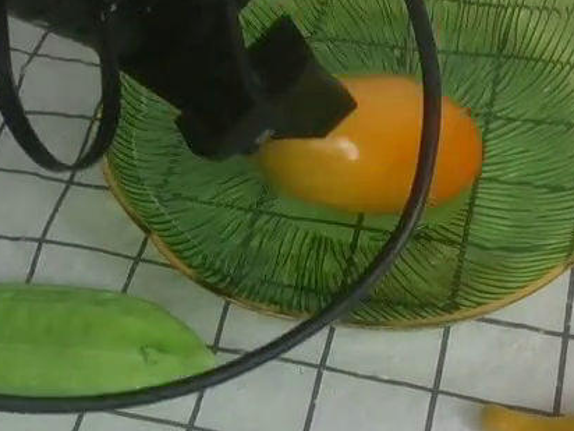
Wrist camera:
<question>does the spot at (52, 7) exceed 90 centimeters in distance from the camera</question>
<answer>No</answer>
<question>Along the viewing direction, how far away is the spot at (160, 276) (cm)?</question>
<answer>Looks like 58.4 centimeters.</answer>
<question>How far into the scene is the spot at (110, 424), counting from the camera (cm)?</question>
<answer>The camera is 53.5 centimeters from the spot at (110, 424).</answer>
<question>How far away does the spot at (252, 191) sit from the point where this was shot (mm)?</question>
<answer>Its depth is about 613 millimeters.</answer>
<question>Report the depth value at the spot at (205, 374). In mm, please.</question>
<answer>I'd say 494 millimeters.</answer>
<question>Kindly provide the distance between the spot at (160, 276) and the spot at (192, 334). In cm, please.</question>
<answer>Looks like 6.8 centimeters.</answer>
